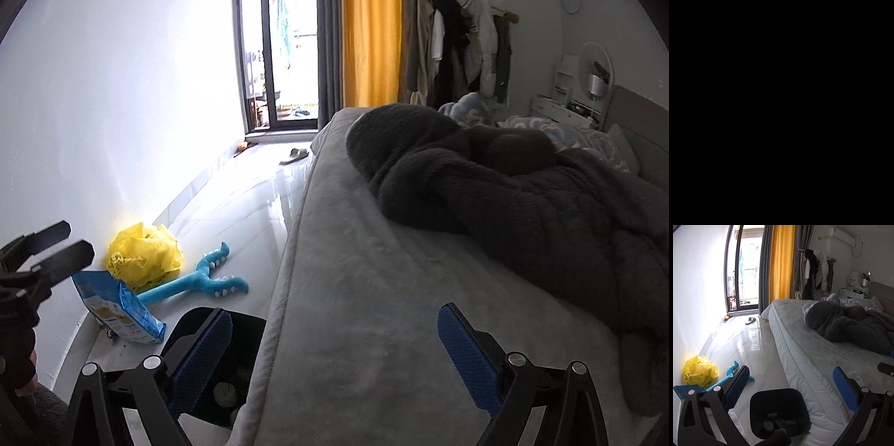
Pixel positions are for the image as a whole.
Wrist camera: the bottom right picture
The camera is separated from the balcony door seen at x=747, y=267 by 70.0 inches.
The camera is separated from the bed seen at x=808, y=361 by 14.4 inches.
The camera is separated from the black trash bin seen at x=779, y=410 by 20.1 inches.
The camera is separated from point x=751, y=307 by 88.2 inches.
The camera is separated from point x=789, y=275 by 70.0 inches.
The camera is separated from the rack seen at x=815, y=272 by 65.4 inches.
